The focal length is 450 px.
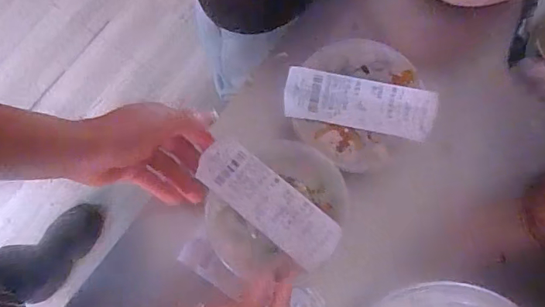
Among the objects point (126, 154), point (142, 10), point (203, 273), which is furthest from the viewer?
point (142, 10)

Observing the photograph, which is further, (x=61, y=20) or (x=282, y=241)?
(x=61, y=20)

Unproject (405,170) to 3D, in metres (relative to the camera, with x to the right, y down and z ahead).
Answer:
(0.209, 0.026, 0.709)

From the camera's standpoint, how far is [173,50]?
1.598 metres

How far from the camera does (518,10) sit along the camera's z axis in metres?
0.607

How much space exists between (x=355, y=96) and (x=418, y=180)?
281mm

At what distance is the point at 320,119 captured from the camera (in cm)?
47.6

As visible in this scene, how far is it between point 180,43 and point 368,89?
123.9 cm

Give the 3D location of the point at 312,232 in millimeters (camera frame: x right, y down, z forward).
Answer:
(39, 77, 444)

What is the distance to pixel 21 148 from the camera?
1.251ft

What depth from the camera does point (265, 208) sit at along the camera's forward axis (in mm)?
450

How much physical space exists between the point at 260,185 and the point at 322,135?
0.086 meters

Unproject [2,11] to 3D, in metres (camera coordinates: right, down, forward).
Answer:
(-0.922, -0.485, 1.542)

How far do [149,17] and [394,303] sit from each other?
1310 mm

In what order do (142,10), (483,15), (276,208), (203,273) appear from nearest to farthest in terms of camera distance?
(276,208)
(203,273)
(483,15)
(142,10)

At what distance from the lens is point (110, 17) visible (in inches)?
59.26

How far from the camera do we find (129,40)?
154.1 centimetres

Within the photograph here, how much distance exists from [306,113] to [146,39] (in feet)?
3.916

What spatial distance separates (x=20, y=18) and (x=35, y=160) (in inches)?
55.74

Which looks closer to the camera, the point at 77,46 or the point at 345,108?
the point at 345,108

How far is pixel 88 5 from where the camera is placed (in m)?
1.551

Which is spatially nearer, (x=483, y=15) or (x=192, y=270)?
(x=192, y=270)

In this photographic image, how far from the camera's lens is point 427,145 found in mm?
704
